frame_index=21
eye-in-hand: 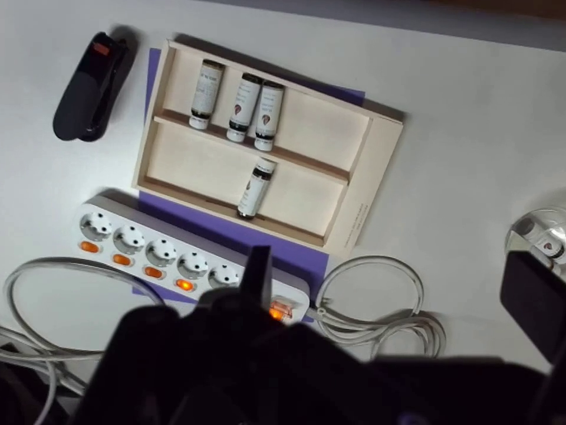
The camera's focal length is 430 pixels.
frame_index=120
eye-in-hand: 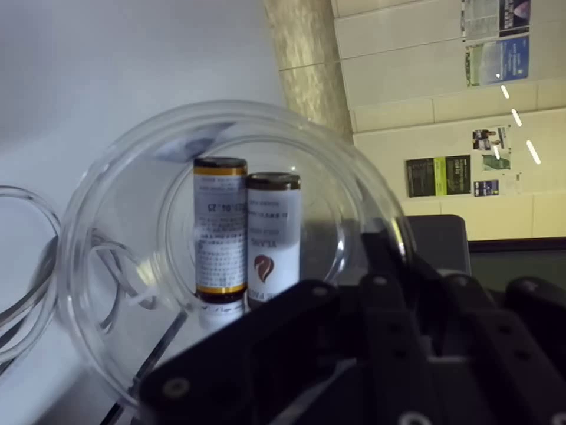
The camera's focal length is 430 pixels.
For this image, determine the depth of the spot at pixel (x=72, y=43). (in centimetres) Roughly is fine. 48 cm
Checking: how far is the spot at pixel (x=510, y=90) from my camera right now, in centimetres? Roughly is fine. 435 cm
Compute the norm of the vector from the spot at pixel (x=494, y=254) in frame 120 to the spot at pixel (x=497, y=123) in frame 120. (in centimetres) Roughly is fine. 368 cm
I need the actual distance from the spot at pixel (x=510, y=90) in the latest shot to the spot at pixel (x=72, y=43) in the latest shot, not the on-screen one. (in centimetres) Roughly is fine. 478 cm
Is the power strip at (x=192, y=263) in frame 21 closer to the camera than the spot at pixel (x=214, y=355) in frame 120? Nope
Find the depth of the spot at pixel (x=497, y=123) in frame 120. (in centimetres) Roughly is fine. 451 cm
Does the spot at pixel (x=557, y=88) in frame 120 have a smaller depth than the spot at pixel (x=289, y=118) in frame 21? Nope
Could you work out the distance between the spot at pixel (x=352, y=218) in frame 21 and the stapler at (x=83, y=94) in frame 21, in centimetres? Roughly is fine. 34 cm
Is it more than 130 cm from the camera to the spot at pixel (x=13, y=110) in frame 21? Nope
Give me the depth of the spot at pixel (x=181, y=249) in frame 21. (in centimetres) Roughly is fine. 58 cm
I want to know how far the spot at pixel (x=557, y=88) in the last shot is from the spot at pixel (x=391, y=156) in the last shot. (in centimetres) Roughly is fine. 178 cm
